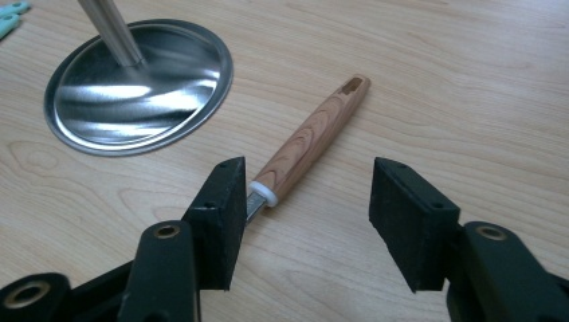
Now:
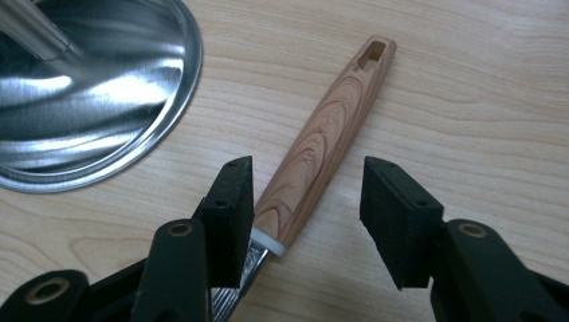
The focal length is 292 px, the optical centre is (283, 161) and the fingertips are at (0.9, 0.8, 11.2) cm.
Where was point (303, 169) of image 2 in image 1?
[296, 149]
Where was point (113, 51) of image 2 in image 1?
[166, 72]
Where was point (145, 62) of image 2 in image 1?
[187, 81]
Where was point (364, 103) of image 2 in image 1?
[343, 115]
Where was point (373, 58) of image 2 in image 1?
[353, 89]
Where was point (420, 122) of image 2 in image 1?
[384, 134]
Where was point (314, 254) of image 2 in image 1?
[301, 215]
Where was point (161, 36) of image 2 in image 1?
[204, 64]
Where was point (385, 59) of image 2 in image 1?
[361, 90]
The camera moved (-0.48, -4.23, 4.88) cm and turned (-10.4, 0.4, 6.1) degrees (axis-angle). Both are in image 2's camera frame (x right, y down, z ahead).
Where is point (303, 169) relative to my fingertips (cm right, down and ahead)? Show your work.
Same point in image 1: (296, 149)
Lens distortion: small
Without the rotation = (296, 149) rotated by (10.4, -0.4, -6.1) degrees = (290, 94)
Shift in y = 94 - 169 = -75 px
Pixels from centre = 94 - 161 = -67 px
Depth = (focal length * move down - pixels from centre * move ahead) / shift = (292 * (-4.23) - (-67) * 4.88) / (-75) = (-1235.16 - (-326.96)) / (-75) = -908.2 / (-75) = 12.1 cm
Right of the camera = (x - centre x) * depth / focal length = (303 - 283) * 12.1 / 292 = 0.8 cm
Down from the camera = (y - centre y) * depth / focal length = (169 - 161) * 12.1 / 292 = 0.3 cm
From the fingertips = (right, down, depth) - fingertips = (0.8, 0.3, 12.1) - (0.9, 0.8, 11.2) = (-0.1, -0.5, 0.9) cm
Between the fingers? maybe
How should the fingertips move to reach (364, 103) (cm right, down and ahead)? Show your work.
Same point in image 1: (343, 115)
Lens distortion: small
Without the rotation = (343, 115) rotated by (10.4, -0.4, -6.1) degrees = (335, 52)
Shift in y = 52 - 103 = -51 px
Pixels from centre = 52 - 161 = -109 px
Depth = (focal length * move down - pixels from centre * move ahead) / shift = (292 * (-4.23) - (-109) * 4.88) / (-51) = (-1235.16 - (-531.92)) / (-51) = -703.24 / (-51) = 13.8 cm
Right of the camera = (x - centre x) * depth / focal length = (364 - 283) * 13.8 / 292 = 3.8 cm
Down from the camera = (y - centre y) * depth / focal length = (103 - 161) * 13.8 / 292 = -2.7 cm
From the fingertips = (right, down, depth) - fingertips = (3.8, -2.7, 13.8) - (0.9, 0.8, 11.2) = (2.9, -3.5, 2.6) cm
Between the fingers? no
